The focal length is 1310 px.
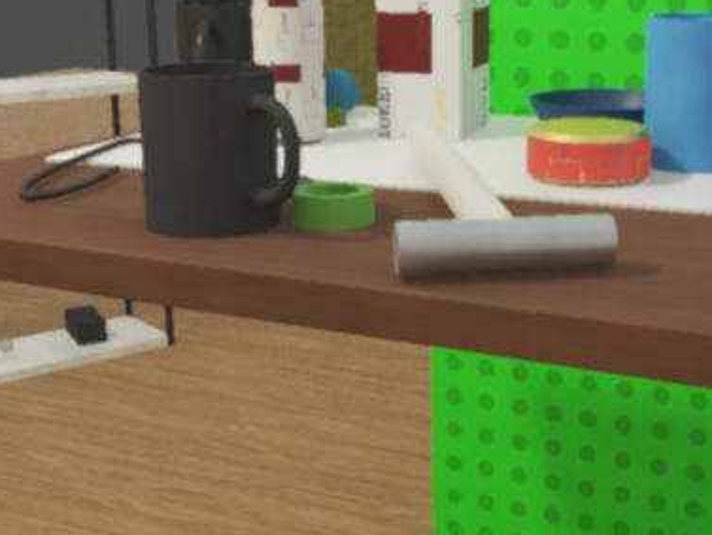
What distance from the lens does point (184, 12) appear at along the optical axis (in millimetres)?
1074

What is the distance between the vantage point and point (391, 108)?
1039 mm

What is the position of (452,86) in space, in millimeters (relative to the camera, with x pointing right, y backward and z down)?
(75, -1018, -142)

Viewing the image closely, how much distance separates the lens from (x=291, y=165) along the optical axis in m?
0.719

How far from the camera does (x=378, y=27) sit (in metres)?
1.026

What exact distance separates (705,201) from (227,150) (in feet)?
0.979

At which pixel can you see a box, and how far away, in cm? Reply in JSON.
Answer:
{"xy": [433, 29], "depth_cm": 101.2}

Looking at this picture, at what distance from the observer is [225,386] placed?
2349mm

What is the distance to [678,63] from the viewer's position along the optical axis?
875 mm

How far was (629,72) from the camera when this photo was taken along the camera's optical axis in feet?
4.773

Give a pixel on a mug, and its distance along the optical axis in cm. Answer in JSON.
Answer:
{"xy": [214, 150], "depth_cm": 73.4}

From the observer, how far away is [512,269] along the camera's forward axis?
652 millimetres

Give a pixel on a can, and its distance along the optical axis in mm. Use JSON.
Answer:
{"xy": [588, 152], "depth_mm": 838}

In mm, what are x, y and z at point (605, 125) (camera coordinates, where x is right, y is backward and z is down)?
(169, -878, -97)
